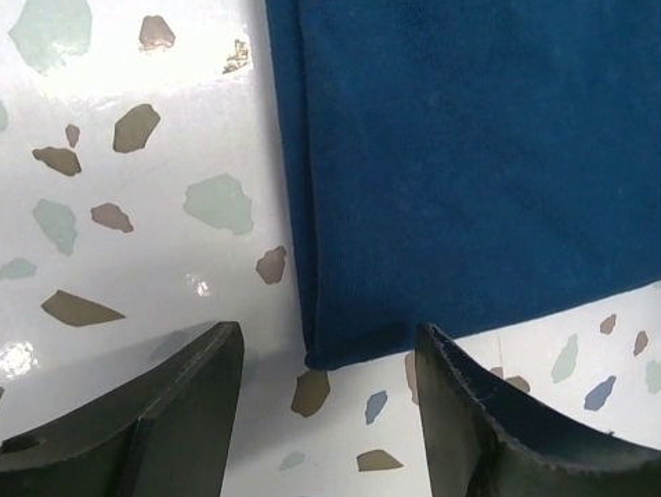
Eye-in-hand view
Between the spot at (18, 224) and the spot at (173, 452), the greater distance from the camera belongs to the spot at (18, 224).
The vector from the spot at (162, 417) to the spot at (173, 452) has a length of 9 millimetres.
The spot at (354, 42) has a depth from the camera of 141 millimetres.
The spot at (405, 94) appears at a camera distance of 150 millimetres.
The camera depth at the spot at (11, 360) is 133 millimetres.
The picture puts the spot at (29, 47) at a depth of 124 millimetres.
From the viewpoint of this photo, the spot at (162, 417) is 86 millimetres away.
